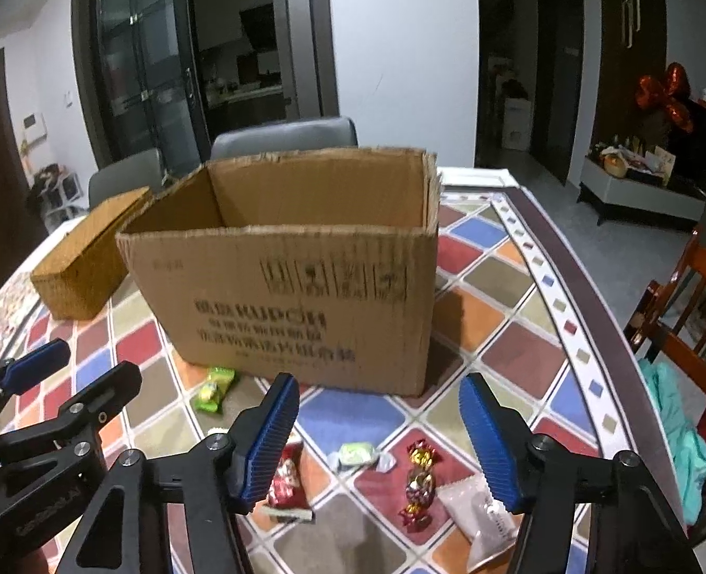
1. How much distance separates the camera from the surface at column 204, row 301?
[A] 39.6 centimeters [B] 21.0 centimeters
[B] 21.0 centimeters
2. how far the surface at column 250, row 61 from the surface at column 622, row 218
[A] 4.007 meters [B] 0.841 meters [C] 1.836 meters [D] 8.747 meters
[A] 4.007 meters
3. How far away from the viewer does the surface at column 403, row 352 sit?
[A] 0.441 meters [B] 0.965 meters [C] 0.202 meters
[C] 0.202 meters
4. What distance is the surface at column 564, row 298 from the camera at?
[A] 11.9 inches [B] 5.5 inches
[A] 11.9 inches
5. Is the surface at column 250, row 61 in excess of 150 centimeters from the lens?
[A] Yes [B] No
[A] Yes
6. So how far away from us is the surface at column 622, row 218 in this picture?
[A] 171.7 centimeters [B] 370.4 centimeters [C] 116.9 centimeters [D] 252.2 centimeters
[A] 171.7 centimeters
